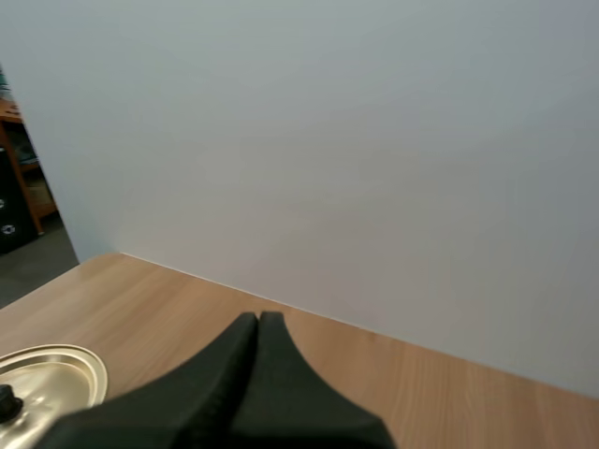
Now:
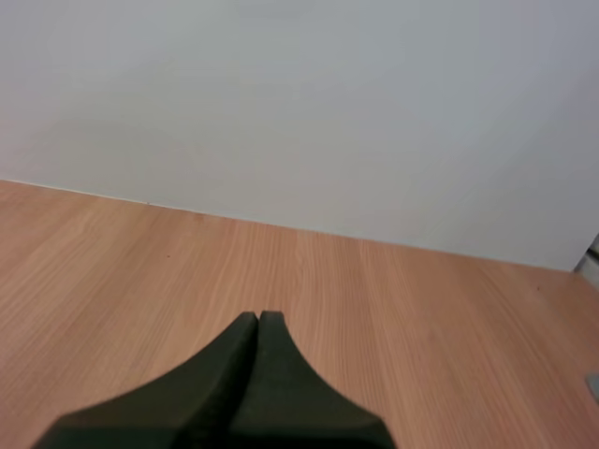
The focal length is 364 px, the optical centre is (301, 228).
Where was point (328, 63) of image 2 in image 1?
[504, 226]
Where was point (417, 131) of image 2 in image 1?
out of view
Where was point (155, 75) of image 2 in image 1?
[343, 227]
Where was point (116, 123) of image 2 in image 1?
[308, 257]
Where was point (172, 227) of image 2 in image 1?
[347, 347]
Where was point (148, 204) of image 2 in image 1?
[327, 317]
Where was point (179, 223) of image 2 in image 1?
[352, 342]
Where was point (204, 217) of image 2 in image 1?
[374, 337]
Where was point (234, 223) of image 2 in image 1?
[401, 346]
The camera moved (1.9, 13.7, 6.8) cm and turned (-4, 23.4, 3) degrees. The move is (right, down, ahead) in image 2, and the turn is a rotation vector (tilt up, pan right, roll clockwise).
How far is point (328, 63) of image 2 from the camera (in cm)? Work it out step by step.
Match in image 1: (504, 226)
Lens distortion: small
Without the rotation = (504, 226) rotated by (4, -23.4, -3) degrees = (337, 196)
Disparity in y = 196 - 63 = 133 px
Pixels from centre = 196 - 228 = -32 px
Depth = (focal length * move down - pixels from centre * move ahead) / disparity = (364 * 13.7 - (-32) * 6.8) / 133 = (4986.8 - (-217.6)) / 133 = 5204.4 / 133 = 39.1 cm
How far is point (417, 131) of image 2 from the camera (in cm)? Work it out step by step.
Match in image 1: out of view, so can't triangulate
Depth: about 42.2 cm
